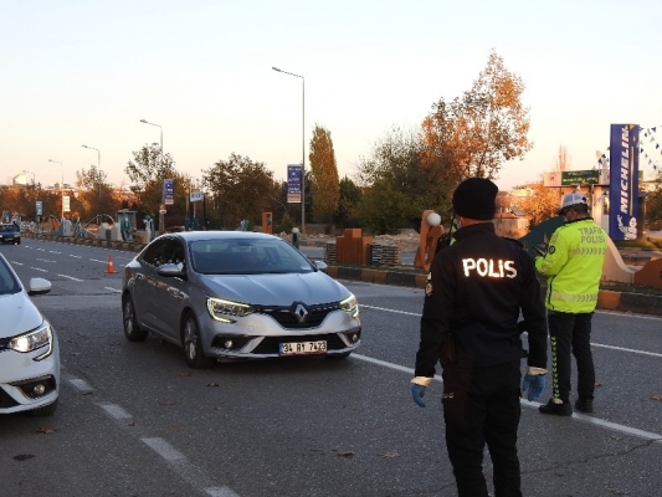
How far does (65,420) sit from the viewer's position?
22.5 feet

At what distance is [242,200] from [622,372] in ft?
152

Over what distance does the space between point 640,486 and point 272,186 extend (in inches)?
2129

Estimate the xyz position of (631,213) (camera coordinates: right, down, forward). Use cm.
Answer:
(881, -104, 2579)

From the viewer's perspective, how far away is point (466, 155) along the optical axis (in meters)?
39.8

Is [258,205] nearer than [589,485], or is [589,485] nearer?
[589,485]

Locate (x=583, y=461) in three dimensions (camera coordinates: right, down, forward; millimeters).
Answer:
(1603, 1354, 5597)

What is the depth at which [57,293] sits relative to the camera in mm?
18558

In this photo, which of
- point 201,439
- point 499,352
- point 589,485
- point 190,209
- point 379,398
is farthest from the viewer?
point 190,209

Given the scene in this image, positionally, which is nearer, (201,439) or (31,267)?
(201,439)

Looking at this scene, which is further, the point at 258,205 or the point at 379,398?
the point at 258,205

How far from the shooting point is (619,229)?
25516mm

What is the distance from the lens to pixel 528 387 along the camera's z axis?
412 centimetres

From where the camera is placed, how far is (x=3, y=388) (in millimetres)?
6167

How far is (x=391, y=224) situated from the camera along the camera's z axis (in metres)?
50.7

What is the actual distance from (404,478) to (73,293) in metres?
14.5

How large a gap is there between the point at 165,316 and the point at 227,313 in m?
1.44

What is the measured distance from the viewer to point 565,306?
673 centimetres

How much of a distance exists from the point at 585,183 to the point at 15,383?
53.0 meters

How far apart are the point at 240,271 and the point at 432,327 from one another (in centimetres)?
597

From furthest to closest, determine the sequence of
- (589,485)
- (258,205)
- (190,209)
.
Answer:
(190,209)
(258,205)
(589,485)

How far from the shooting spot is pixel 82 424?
6.71 m

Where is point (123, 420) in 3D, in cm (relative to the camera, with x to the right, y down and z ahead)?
(-159, 132, 682)
